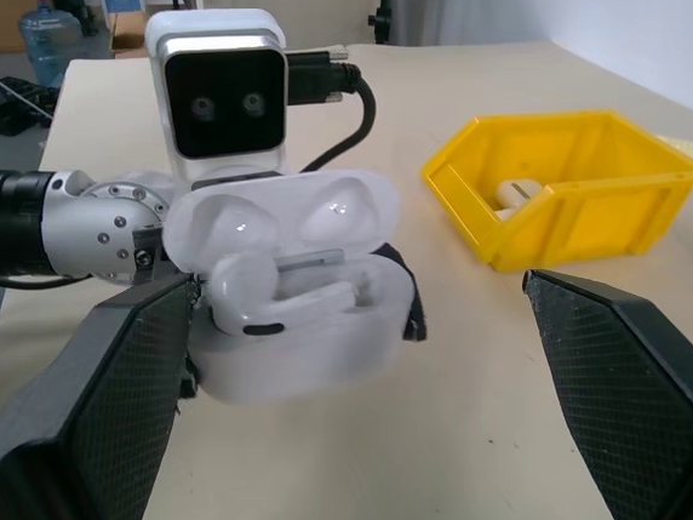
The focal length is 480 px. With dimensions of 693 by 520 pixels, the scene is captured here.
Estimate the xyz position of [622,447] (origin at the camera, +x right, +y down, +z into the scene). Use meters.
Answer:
(0.041, 0.028, 0.072)

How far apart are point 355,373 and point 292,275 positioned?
0.094ft

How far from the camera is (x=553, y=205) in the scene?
31.8cm

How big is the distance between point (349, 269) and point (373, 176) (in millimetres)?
23

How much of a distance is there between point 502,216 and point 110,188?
27.6 cm

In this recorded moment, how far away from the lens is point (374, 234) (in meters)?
0.117

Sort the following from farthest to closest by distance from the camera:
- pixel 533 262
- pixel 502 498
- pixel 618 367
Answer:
1. pixel 533 262
2. pixel 502 498
3. pixel 618 367

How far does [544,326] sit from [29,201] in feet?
0.779

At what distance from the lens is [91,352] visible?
0.214ft

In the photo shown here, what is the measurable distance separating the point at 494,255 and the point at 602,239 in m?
0.089

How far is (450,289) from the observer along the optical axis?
1.113 ft

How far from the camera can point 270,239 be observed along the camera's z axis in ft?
0.367

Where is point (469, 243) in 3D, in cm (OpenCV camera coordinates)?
(9.1, -1.3, 35.6)

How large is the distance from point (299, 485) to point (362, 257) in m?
0.153

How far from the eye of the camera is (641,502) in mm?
68

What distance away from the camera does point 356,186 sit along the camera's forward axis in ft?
0.374

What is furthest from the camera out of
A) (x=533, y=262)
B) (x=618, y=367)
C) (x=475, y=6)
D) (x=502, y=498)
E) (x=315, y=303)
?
(x=475, y=6)

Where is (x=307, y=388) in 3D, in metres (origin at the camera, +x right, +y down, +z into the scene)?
(-0.010, 0.031, 0.116)

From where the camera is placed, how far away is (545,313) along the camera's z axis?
0.322 feet

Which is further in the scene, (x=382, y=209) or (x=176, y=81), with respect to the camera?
(x=176, y=81)

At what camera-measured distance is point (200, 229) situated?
108 mm

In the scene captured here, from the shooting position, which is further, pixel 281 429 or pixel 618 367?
pixel 281 429
